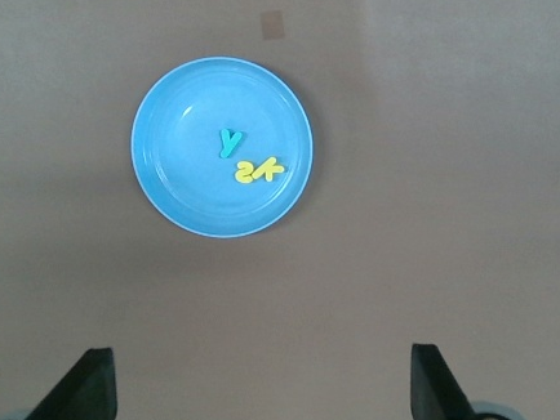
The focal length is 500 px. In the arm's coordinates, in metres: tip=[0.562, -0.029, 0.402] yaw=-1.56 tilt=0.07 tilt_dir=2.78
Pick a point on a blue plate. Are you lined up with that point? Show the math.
Blue plate: at (205, 97)
Spot straight below the gripper: (297, 166)
Error right in the image ~ -0.100 m
Error up in the image ~ 0.078 m
Image right, in the arm's axes = (cos(yaw), sin(yaw)) = (cos(-1.56), sin(-1.56)) = (0.011, -1.000)
Image up, in the arm's axes = (-sin(yaw), cos(yaw)) = (1.000, 0.011)
Move = error right * image right + error up * image up = -0.100 * (0.011, -1.000) + 0.078 * (1.000, 0.011) = (0.077, 0.101) m
Goal = tip + move = (0.562, -0.029) + (0.077, 0.101) = (0.639, 0.072) m
Distance to move = sqrt(0.077**2 + 0.101**2) = 0.127 m
Lined up (within 0.02 m)? 0.127 >= 0.02, so no
